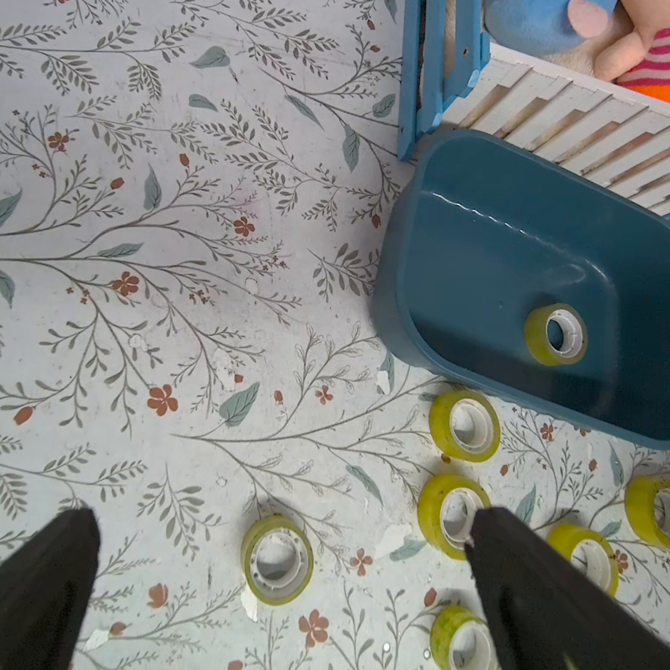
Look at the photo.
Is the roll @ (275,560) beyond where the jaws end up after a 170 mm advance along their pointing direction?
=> No
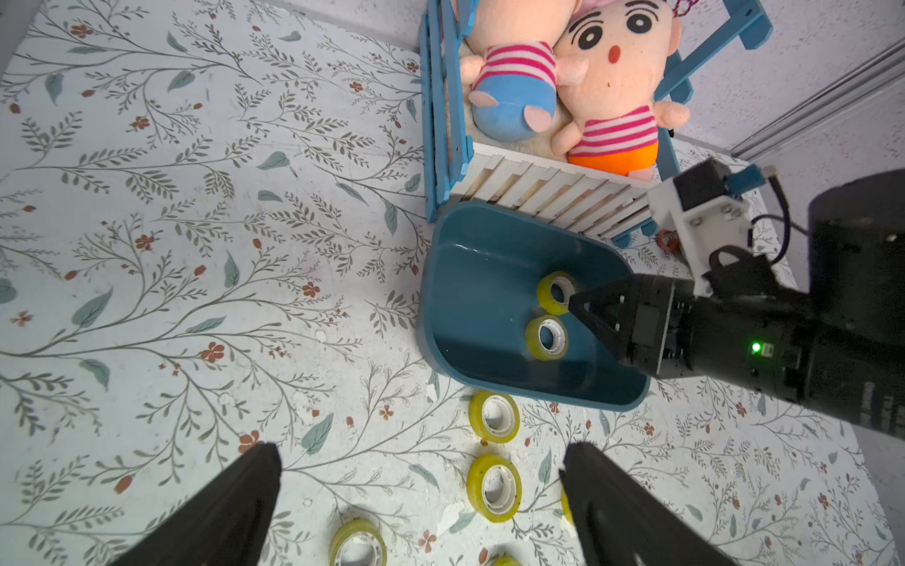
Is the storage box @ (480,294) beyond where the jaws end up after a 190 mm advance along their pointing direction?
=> Yes
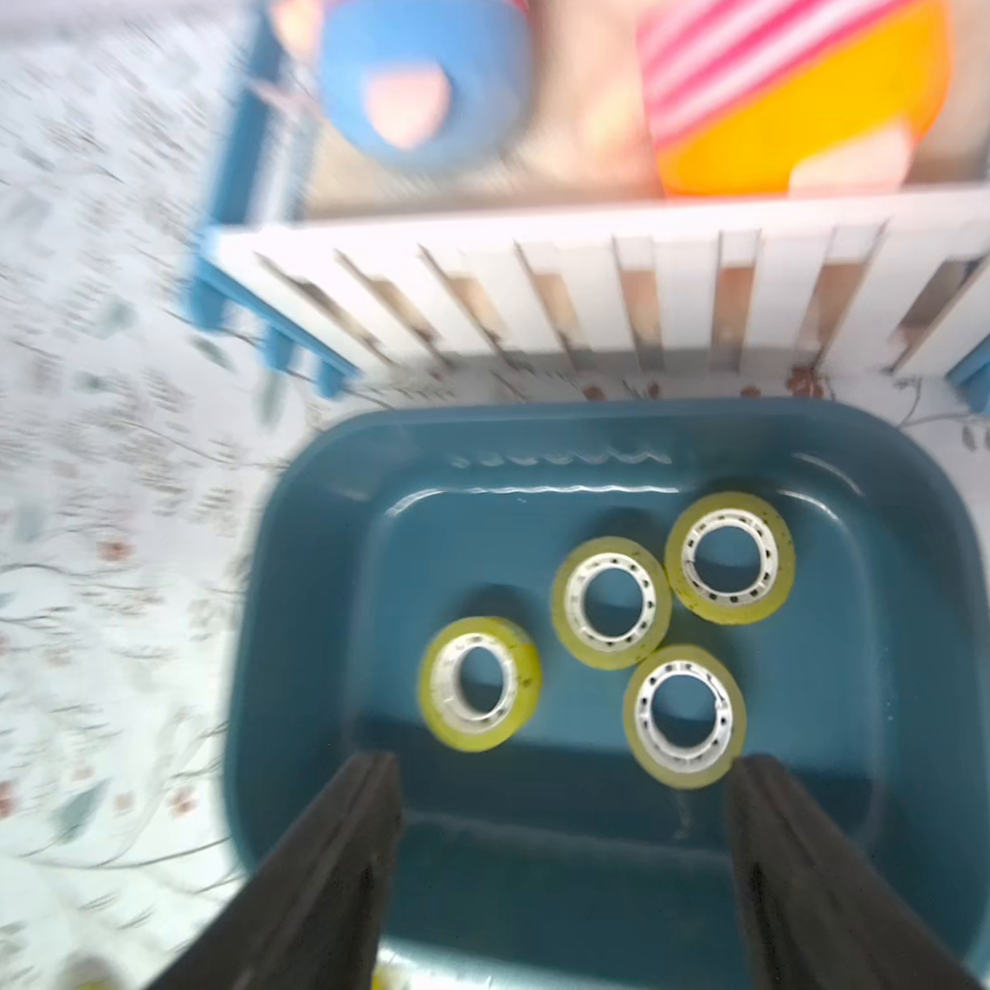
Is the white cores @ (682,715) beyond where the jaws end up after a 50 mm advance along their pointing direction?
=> Yes
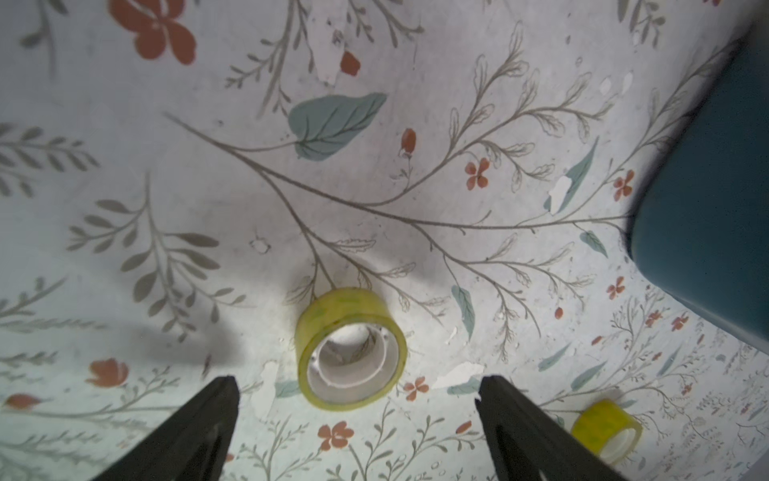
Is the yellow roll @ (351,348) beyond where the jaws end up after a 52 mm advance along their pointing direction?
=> No
